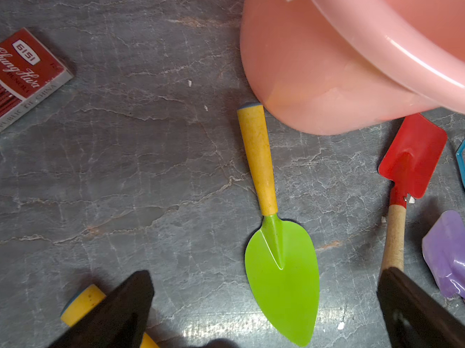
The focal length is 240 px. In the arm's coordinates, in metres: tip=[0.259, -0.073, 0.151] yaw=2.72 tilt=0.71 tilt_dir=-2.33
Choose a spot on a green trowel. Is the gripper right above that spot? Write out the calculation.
Green trowel: at (282, 273)
Spot straight below the gripper: (225, 231)
Offset right in the image ≈ 0.056 m
Offset up in the image ≈ -0.040 m
Image right, in the arm's axes = (cos(yaw), sin(yaw)) = (cos(2.72), sin(2.72)) = (-0.912, 0.409)
Image up, in the arm's axes = (-sin(yaw), cos(yaw)) = (-0.409, -0.912)
Move = offset right × image right + offset up × image up = 0.056 × (-0.912, 0.409) + (-0.040) × (-0.409, -0.912) = (-0.035, 0.059) m
Target = tip + move = (0.259, -0.073) + (-0.035, 0.059) = (0.224, -0.014) m
Distance to move = √((-0.035)² + 0.059²) = 0.069 m
Lined up (within 0.02 m)? 0.069 ≥ 0.02, so no
